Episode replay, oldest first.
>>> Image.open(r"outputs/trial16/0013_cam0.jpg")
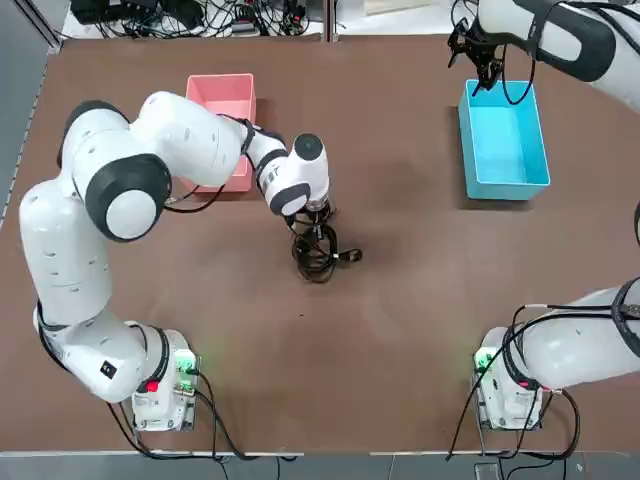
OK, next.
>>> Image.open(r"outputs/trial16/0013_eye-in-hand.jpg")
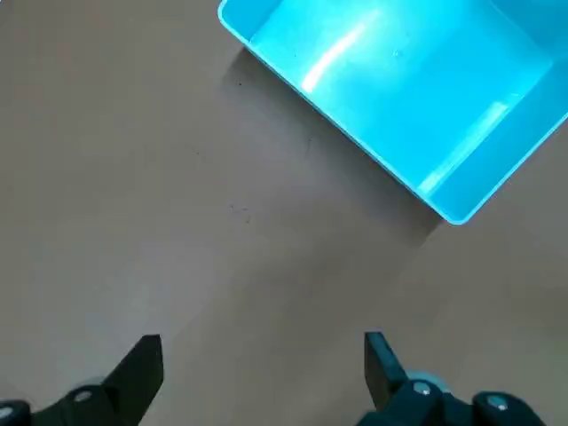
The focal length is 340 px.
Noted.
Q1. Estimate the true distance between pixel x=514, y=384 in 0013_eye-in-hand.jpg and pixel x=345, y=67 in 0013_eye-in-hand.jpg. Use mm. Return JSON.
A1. {"value_mm": 489}

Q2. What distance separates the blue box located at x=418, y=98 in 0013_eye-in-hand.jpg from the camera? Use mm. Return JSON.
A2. {"value_mm": 422}

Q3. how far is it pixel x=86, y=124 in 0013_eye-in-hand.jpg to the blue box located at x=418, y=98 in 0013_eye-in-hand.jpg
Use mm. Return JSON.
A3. {"value_mm": 433}

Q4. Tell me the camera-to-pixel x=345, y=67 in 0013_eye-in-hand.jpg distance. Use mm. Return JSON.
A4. {"value_mm": 422}

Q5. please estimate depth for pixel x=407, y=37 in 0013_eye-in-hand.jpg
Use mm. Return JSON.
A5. {"value_mm": 412}

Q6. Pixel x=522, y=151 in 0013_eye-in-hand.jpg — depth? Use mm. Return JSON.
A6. {"value_mm": 348}

